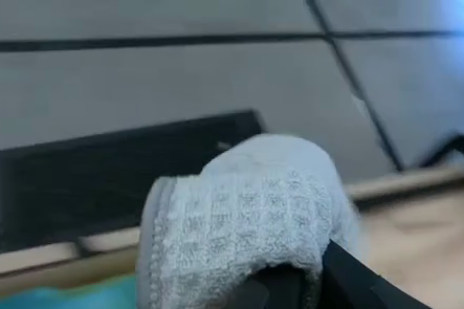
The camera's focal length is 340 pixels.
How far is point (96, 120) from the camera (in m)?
1.429
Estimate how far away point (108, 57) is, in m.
1.605
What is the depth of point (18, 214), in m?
0.636
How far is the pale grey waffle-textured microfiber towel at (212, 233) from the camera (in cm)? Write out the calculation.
Actual size ≈ 4.7 cm
Endpoints: (143, 216), (321, 262)
Apparent size = √((321 − 143)² + (262 − 216)²) = 184 px
Depth = focal length × actual size ÷ apparent size = 340 × 4.7 ÷ 184 = 8.7 cm
